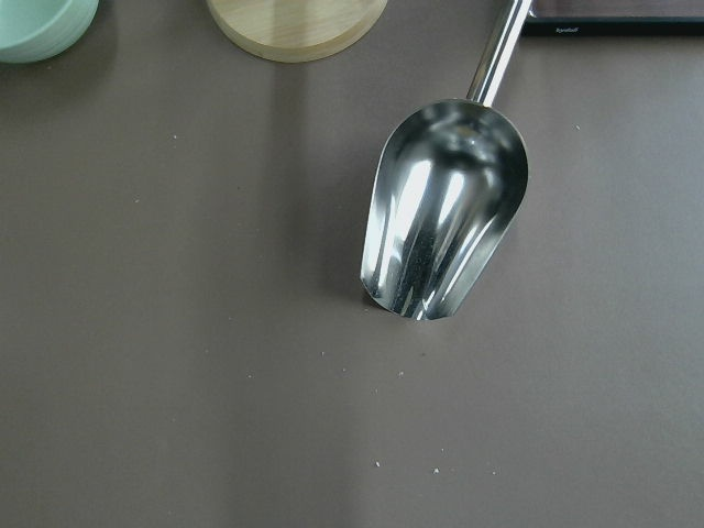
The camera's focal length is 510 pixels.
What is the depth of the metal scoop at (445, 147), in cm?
33.4
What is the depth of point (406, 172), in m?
0.343
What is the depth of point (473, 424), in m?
0.348
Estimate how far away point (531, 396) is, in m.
0.348
